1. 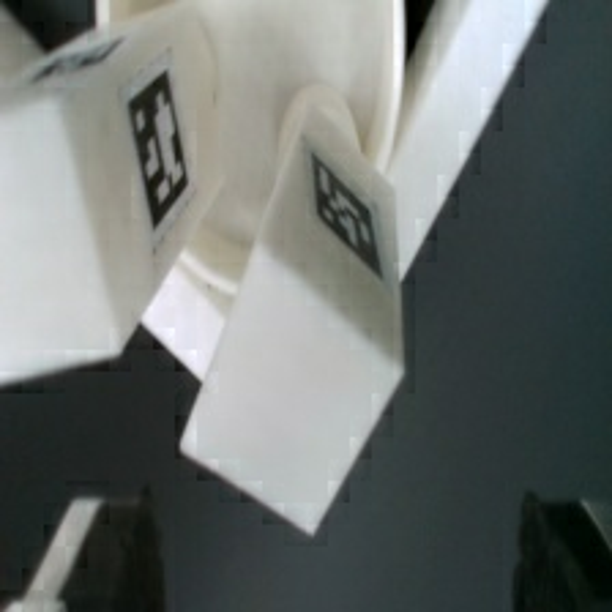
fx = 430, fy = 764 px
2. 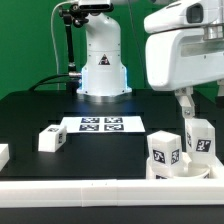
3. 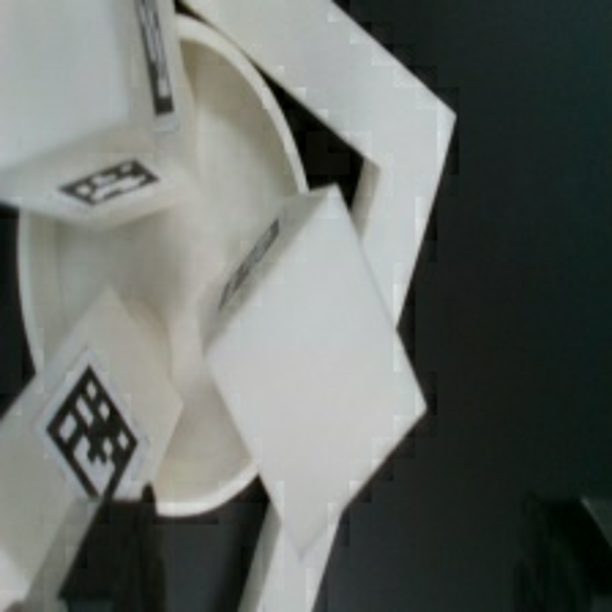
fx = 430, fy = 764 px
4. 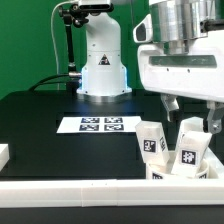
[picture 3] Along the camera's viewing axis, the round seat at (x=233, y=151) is 16.4 centimeters out.
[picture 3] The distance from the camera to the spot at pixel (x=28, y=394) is 11.1 centimeters.
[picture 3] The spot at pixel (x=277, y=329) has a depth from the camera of 9.0 centimeters.
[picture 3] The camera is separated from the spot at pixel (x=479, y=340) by 19.2 centimeters.
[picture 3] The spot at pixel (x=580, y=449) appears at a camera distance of 20.4 centimeters.
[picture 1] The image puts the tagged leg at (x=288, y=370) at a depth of 8.9 centimeters.
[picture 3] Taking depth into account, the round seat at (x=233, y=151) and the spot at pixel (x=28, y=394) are 8.2 centimeters apart.
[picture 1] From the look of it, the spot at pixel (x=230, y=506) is 23.3 centimeters from the camera.
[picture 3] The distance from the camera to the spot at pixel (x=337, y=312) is 9.0 centimeters.
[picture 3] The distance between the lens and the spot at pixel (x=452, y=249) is 18.6 centimeters.
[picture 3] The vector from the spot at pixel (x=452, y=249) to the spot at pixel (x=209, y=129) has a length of 10.5 centimeters.
